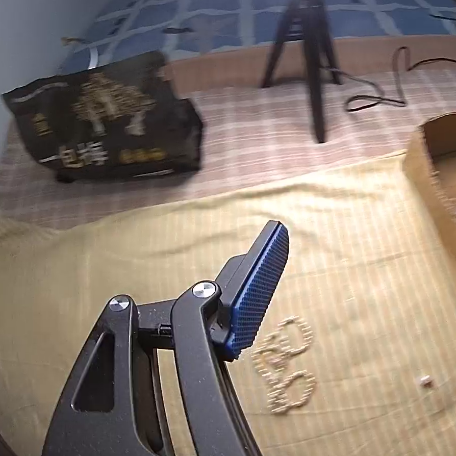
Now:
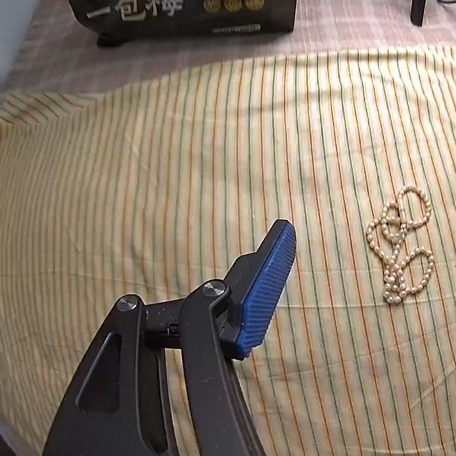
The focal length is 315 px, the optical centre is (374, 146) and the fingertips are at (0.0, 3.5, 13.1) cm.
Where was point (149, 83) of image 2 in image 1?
[91, 226]
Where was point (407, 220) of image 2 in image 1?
[287, 348]
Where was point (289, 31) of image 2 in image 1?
[196, 170]
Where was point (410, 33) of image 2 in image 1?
[308, 156]
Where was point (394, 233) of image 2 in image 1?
[277, 358]
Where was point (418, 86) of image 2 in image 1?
[305, 217]
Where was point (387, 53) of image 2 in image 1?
[276, 188]
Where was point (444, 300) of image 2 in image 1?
[325, 413]
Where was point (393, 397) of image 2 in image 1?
out of view
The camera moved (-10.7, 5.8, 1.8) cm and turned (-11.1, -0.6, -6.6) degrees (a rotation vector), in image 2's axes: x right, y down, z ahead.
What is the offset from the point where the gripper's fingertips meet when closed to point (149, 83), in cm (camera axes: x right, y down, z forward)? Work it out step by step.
Same point in image 1: (91, 226)
Lens distortion: too large to triangulate
Estimated depth ≈ 21.5 cm
Right of the camera ≈ -19.2 cm
Down from the camera ≈ -5.3 cm
Offset = (right, down, depth) − fingertips = (-19.2, -5.3, 21.5) − (0.0, 3.5, 13.1) = (-19.2, -8.8, 8.4) cm
Between the fingers? no
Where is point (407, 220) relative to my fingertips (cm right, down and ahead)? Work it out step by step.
Same point in image 1: (287, 348)
Lens distortion: too large to triangulate
Estimated depth ≈ 22.1 cm
Right of the camera = (x − centre x) × depth ÷ focal length = (407 − 374) × 22.1 ÷ 315 = 2.3 cm
Down from the camera = (y − centre y) × depth ÷ focal length = (220 − 146) × 22.1 ÷ 315 = 5.2 cm
Offset = (right, down, depth) − fingertips = (2.3, 5.2, 22.1) − (0.0, 3.5, 13.1) = (2.3, 1.7, 9.0) cm
Between the fingers? no
